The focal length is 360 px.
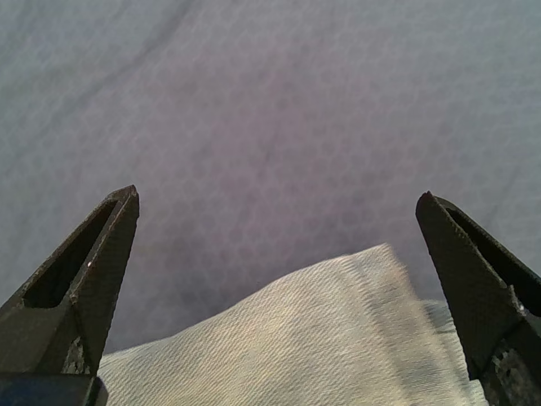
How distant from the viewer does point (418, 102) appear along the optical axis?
0.16m

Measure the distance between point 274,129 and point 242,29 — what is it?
5.2 cm

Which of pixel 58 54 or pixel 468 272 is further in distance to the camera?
pixel 58 54

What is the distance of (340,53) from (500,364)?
13.7 centimetres

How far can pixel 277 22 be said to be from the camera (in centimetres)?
16.8

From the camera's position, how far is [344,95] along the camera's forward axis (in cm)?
16.3

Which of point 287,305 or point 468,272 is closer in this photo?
point 468,272

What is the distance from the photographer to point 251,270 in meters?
0.15

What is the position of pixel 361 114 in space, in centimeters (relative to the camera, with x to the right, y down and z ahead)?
(4.0, -3.9, 16.2)

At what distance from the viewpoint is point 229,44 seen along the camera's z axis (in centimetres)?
16.9

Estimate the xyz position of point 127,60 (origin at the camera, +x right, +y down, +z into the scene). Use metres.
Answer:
(-0.070, -0.070, 0.169)

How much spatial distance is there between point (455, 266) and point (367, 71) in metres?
0.10

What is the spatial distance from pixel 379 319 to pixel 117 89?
154mm

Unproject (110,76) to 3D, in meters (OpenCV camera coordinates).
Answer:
(-0.078, -0.062, 0.169)

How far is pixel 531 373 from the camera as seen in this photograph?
0.220 ft

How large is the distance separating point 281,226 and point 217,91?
7.0 centimetres

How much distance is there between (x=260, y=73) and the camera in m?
0.17

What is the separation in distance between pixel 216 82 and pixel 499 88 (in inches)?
4.97

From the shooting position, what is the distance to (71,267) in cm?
7.9

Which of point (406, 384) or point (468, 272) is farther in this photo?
point (406, 384)

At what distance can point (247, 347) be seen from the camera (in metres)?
0.13
